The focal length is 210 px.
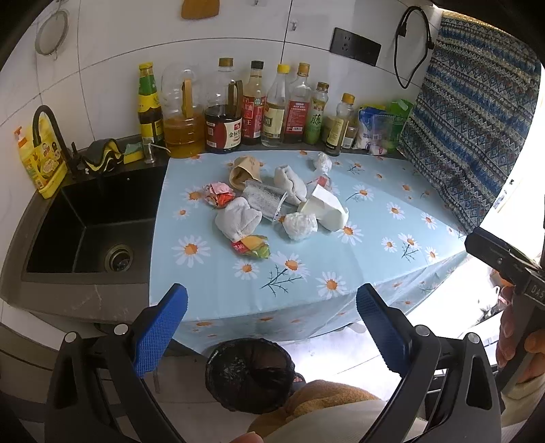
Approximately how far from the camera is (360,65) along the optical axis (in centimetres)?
47.0

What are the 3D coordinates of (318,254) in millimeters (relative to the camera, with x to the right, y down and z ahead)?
(82, 47, 372)

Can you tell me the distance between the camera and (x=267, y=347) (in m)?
0.562

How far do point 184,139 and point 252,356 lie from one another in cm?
68.3

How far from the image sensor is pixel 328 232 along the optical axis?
0.406 meters

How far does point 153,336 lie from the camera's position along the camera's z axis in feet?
0.228

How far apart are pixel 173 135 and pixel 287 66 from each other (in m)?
0.333

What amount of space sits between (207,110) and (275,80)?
0.626 feet

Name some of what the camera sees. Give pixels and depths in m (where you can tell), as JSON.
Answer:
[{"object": "black sink", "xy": [89, 232]}, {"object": "clear plastic cup", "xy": [264, 201]}, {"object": "colourful wrapper", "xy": [252, 246], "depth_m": 0.336}, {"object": "paper cup", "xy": [244, 170]}, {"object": "daisy tablecloth", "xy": [375, 273], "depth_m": 0.360}, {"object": "tap", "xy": [58, 136]}]

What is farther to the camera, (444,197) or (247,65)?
(444,197)

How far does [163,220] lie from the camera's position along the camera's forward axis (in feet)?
1.214

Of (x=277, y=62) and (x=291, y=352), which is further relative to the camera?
(x=291, y=352)

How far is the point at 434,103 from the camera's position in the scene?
489 mm

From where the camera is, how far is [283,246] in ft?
1.218

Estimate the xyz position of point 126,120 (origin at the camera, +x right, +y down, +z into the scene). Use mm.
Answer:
(-438, -320, 454)

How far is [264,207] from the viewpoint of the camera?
37.6 centimetres

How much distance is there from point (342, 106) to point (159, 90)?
0.494 m

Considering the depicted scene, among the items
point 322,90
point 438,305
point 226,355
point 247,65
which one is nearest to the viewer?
point 247,65
